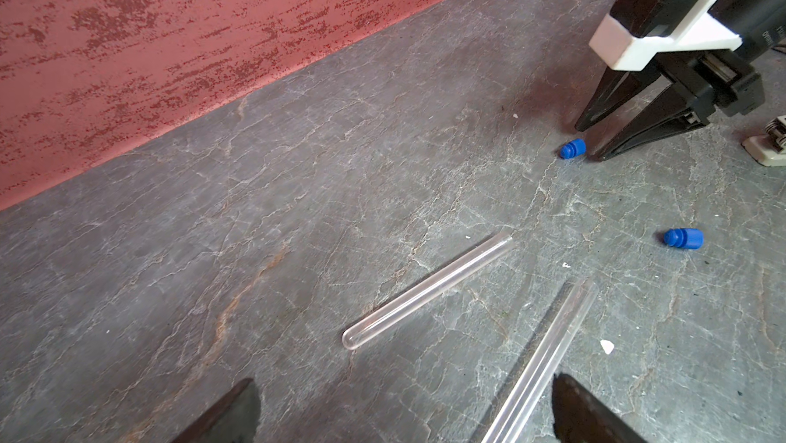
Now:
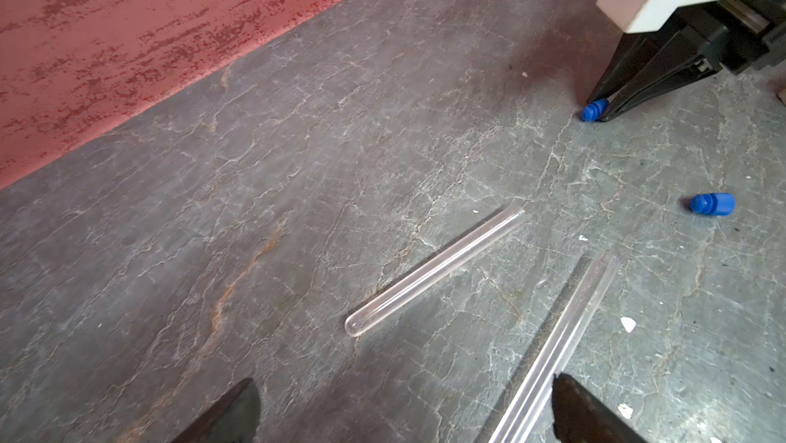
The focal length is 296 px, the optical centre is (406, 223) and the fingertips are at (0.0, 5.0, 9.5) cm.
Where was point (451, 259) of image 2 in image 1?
[443, 280]
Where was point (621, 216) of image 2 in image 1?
[601, 246]
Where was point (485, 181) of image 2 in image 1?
[477, 210]
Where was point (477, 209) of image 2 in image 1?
[469, 235]
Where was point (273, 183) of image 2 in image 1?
[280, 205]
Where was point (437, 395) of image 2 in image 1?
[426, 409]
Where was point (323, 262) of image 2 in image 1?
[324, 278]
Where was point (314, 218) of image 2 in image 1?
[317, 237]
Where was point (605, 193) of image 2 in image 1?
[587, 225]
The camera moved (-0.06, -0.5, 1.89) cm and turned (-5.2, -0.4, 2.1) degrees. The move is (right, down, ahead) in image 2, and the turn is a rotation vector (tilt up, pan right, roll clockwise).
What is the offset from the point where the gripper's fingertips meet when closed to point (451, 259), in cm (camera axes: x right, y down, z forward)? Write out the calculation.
In image 1: (443, 280)
Lens distortion: small
With the camera's turn undone = (443, 280) rotated by (5.2, 0.4, -2.1) degrees = (446, 251)
Shift in y = 251 - 259 = -8 px, too small to triangulate
Depth ~ 21.9 cm
Right of the camera ~ 3.3 cm
Down from the camera ~ 2.5 cm
From the fingertips = (right, down, depth) - fingertips = (3.3, 2.5, 21.9) - (0.0, 5.0, 9.5) = (3.3, -2.5, 12.4) cm
Between the fingers? no
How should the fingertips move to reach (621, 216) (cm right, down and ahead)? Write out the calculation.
In image 1: (601, 246)
Lens distortion: small
With the camera's turn undone = (601, 246) rotated by (5.2, 0.4, -2.1) degrees = (604, 212)
Shift in x = 604 - 621 = -17 px
Pixels from centre = 604 - 406 = 198 px
Depth = (focal length * move right - pixels from centre * move ahead) / shift = (296 * (-0.06) - 198 * 1.89) / (-17) = (-17.76 - 374.22) / (-17) = -391.98 / (-17) = 23.1 cm
Right of the camera = (x - centre x) * depth / focal length = (621 - 406) * 23.1 / 296 = 16.8 cm
Down from the camera = (y - centre y) * depth / focal length = (216 - 223) * 23.1 / 296 = -0.5 cm
From the fingertips = (right, down, depth) - fingertips = (16.8, -0.5, 23.1) - (0.0, 5.0, 9.5) = (16.8, -5.5, 13.6) cm
Between the fingers? no
